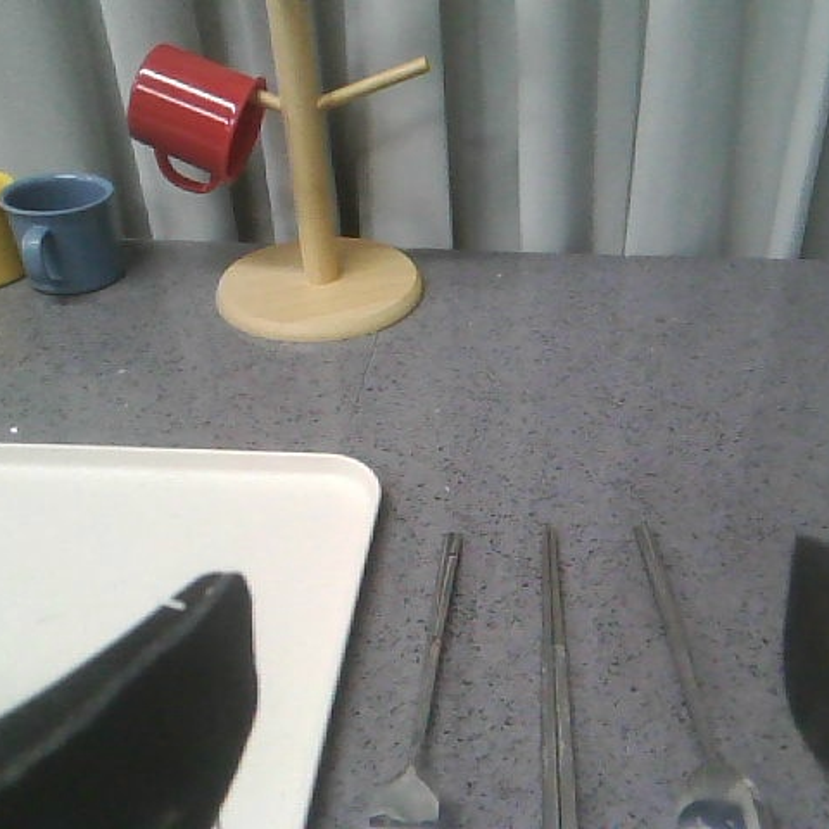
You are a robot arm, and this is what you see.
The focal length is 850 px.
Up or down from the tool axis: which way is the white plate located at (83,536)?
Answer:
Move the gripper down.
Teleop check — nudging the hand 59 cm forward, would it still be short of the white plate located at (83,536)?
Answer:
No.
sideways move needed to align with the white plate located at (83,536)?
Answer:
Approximately 0.214 m to the left.
